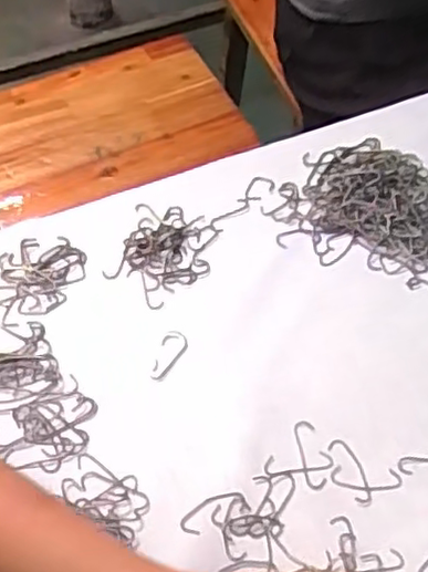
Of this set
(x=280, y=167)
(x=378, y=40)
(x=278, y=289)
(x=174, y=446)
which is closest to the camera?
(x=174, y=446)

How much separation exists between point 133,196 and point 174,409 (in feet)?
0.578

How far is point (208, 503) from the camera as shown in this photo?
408 mm

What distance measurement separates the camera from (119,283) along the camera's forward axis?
50.1 centimetres

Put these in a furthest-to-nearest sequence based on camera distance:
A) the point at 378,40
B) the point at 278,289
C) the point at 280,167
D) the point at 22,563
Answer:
the point at 378,40 → the point at 280,167 → the point at 278,289 → the point at 22,563

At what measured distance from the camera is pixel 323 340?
48.0 centimetres

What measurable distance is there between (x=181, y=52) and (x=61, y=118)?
0.563 ft

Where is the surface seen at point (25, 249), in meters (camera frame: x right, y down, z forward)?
(-0.133, -0.026, 0.510)

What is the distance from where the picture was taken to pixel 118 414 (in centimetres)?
44.1

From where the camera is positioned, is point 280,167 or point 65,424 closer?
point 65,424

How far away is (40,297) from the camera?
487 millimetres

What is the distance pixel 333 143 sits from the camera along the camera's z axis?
0.579 m

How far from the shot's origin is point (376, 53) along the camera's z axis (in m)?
0.738

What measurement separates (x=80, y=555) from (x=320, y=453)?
0.706 ft

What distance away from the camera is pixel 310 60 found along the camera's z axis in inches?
30.89

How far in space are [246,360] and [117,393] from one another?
0.086m

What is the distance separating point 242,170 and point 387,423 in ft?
0.726

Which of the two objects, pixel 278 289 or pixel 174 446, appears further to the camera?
pixel 278 289

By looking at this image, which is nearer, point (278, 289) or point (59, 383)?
point (59, 383)

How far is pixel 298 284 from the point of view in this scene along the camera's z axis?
0.506 meters

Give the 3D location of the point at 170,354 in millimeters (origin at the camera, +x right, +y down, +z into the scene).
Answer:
(-28, 45, 465)

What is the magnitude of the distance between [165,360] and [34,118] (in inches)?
18.51

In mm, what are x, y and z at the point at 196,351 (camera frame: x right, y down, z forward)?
(-12, 43, 468)
